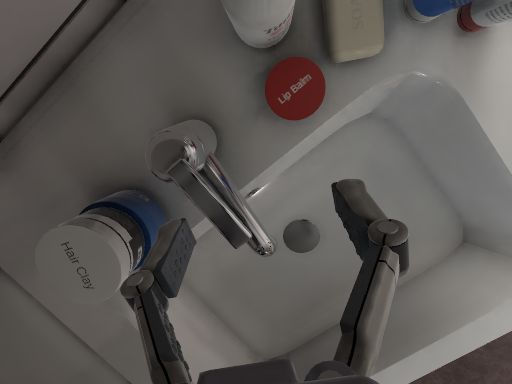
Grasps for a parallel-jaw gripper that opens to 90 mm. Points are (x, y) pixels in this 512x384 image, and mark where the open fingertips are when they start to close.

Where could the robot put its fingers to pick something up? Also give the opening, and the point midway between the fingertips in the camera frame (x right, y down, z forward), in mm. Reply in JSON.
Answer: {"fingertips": [[264, 119], [322, 61]], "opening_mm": 80, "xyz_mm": [38, -103, 294]}

